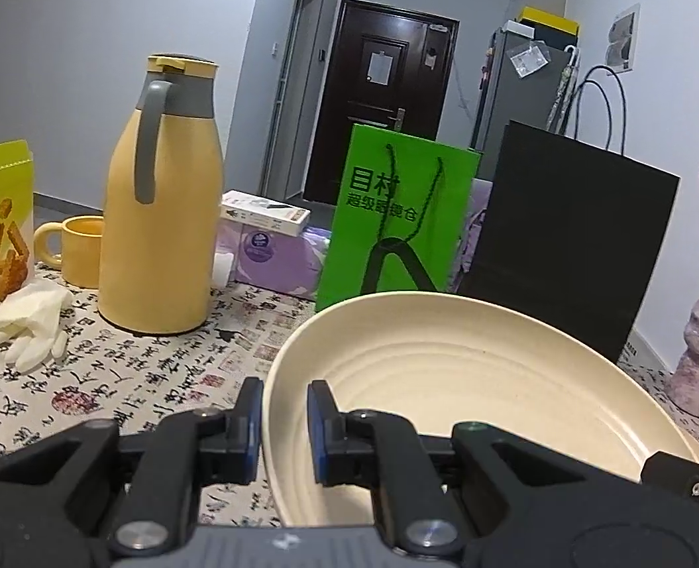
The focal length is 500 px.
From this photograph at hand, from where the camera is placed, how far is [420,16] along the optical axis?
4.582m

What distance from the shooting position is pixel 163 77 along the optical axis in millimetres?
476

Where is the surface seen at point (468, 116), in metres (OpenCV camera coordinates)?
(1.253, -1.702, 4.802)

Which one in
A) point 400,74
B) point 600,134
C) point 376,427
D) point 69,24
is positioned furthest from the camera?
point 400,74

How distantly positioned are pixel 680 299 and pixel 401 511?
1685 mm

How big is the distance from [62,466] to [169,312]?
0.508 metres

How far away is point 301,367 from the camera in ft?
0.591

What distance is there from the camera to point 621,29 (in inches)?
81.05

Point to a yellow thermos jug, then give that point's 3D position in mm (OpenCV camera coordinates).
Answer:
[159,206], at (-204, -84, 502)

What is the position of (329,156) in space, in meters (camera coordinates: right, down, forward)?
(-0.197, -1.346, 5.133)

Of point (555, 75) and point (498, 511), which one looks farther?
point (555, 75)

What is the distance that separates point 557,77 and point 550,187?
2846 mm

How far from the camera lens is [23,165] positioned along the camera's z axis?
488mm

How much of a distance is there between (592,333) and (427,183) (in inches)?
12.66

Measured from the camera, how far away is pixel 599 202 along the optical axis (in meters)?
0.614

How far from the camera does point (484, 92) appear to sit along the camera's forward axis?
314.6cm

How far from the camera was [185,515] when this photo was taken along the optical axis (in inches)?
2.51

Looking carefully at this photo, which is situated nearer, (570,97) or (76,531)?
(76,531)

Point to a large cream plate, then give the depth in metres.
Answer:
(477, 392), 0.217 metres
